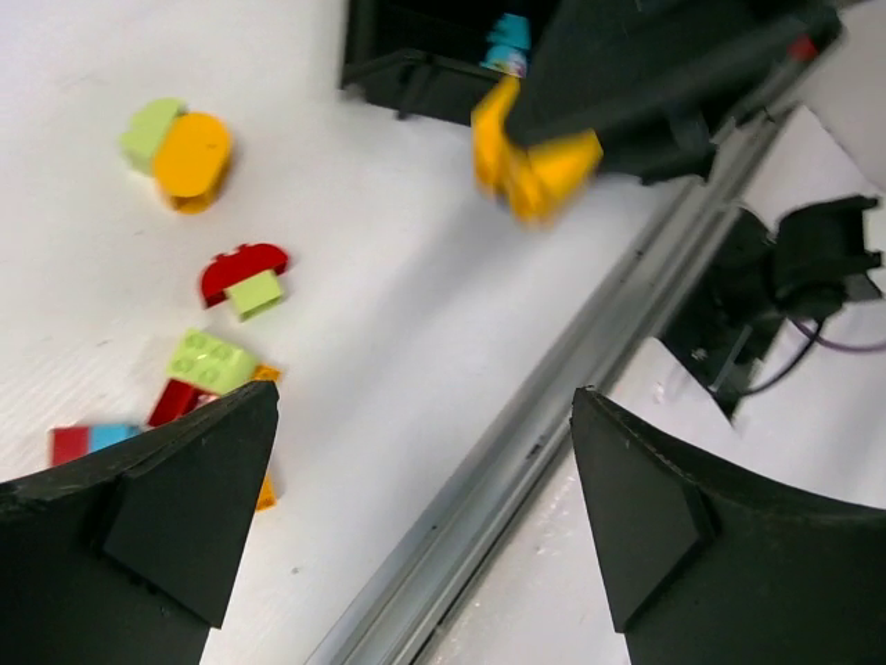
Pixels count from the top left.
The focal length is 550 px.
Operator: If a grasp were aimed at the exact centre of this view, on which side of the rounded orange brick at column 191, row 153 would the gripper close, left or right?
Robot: Right
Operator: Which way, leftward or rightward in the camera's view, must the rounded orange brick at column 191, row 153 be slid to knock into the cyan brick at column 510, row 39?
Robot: Rightward
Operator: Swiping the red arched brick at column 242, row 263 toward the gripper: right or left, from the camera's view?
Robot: Right
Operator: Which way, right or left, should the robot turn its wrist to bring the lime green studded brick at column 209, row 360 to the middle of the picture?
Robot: Left
